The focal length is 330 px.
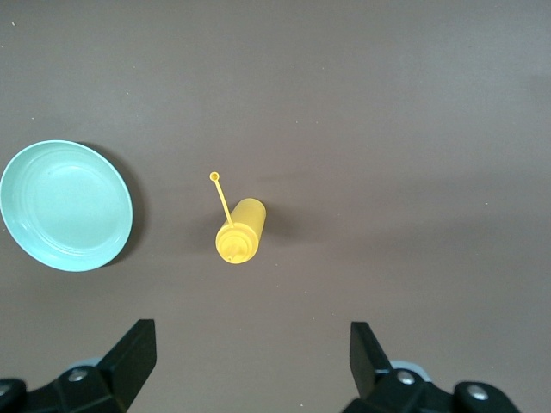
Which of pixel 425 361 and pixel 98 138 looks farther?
pixel 425 361

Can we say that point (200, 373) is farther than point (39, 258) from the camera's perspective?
Yes

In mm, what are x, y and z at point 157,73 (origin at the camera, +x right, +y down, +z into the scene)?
(-169, -189, 466)

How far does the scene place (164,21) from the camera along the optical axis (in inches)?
17.76

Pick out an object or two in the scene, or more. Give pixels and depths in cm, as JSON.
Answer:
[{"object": "mint-green plate", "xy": [65, 204], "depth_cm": 50.9}, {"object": "yellow squeeze bottle", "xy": [240, 231], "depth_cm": 36.0}]

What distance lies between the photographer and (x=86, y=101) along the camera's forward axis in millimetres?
478

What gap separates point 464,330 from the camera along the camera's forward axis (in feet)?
1.763

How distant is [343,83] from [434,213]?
23.3 cm

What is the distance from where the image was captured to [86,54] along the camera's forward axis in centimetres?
46.4

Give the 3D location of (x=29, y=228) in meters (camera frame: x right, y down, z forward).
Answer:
(-0.385, 0.032, 0.513)

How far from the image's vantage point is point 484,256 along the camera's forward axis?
508 millimetres

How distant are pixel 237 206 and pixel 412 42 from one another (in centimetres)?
32.7

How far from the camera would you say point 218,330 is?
553 mm

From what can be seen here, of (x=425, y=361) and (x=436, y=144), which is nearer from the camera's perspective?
(x=436, y=144)

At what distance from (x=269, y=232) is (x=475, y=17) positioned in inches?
15.97

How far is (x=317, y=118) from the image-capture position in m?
0.471

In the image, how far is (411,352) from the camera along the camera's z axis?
1.802 feet

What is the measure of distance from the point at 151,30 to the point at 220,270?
14.22 inches
